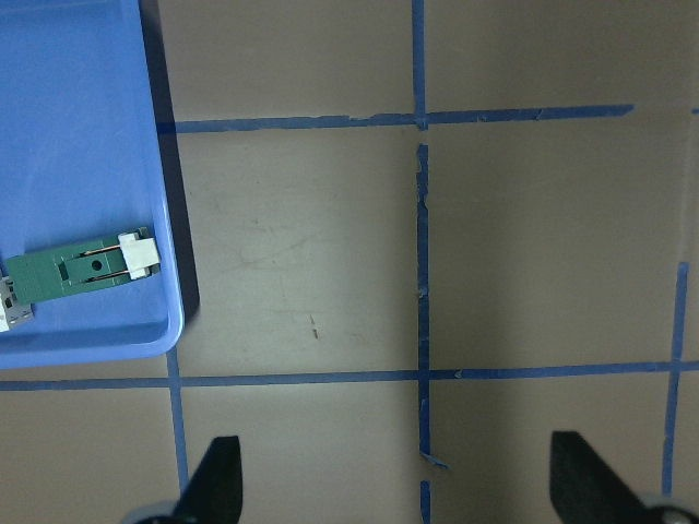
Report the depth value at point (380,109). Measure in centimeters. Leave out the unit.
44.3
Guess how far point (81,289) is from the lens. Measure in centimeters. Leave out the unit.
43.3
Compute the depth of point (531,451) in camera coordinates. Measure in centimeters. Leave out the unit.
50.0
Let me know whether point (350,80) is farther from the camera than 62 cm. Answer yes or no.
No
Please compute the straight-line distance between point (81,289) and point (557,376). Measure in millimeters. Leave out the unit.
441
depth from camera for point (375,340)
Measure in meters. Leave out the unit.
0.481
